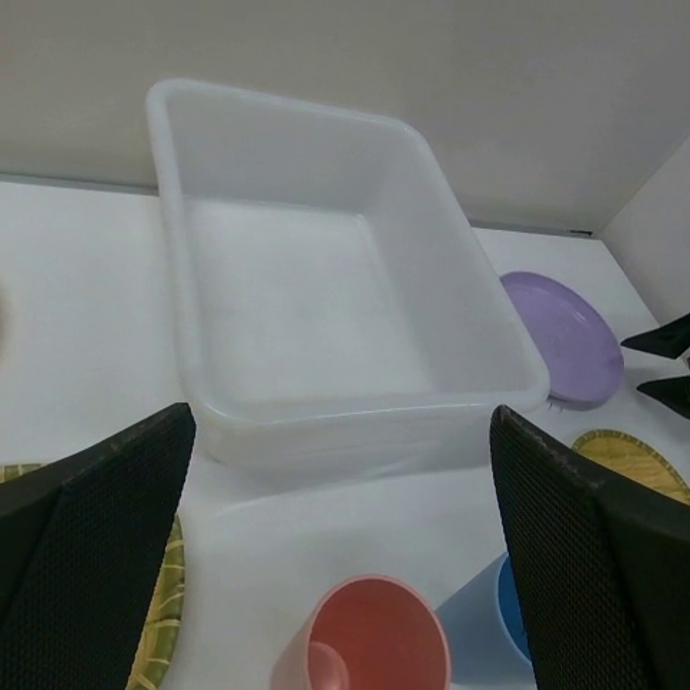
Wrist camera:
### Would denying that the red cup located at <371, 636> is to the left of the blue cup located at <480, 618> be a mistake?
yes

### If the blue cup located at <480, 618> were moved to the opposite side of the gripper, would it then be to the left of the gripper from the camera's view?
yes

